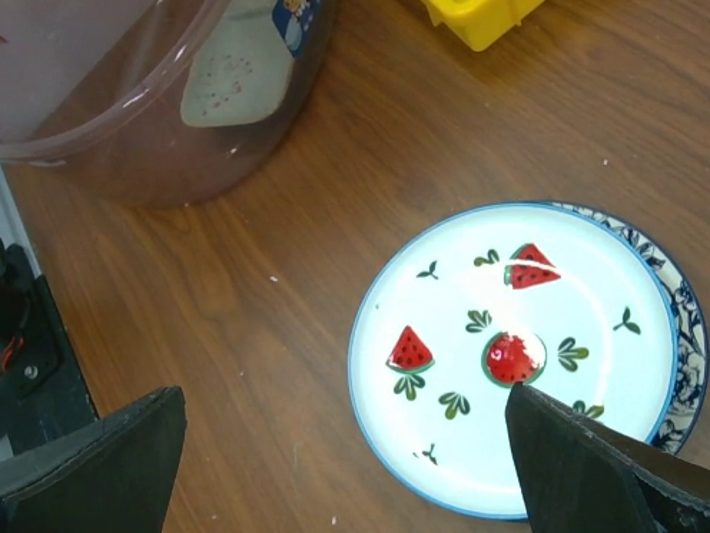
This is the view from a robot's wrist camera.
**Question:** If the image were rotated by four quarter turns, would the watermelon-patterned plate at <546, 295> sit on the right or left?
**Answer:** right

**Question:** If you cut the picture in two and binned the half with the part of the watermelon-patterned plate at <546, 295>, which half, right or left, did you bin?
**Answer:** right

